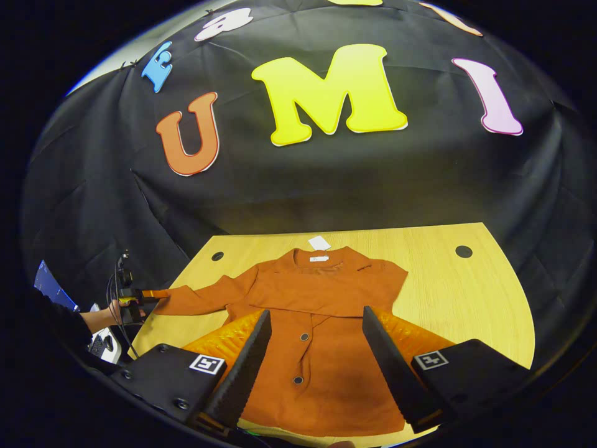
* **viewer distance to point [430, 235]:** 54 cm
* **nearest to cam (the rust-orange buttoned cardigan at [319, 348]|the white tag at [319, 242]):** The rust-orange buttoned cardigan
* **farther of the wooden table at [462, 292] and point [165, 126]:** Point [165, 126]
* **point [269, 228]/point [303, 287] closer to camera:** Point [303, 287]
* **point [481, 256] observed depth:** 39 cm
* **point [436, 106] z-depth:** 35 cm
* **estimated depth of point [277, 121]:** 50 cm
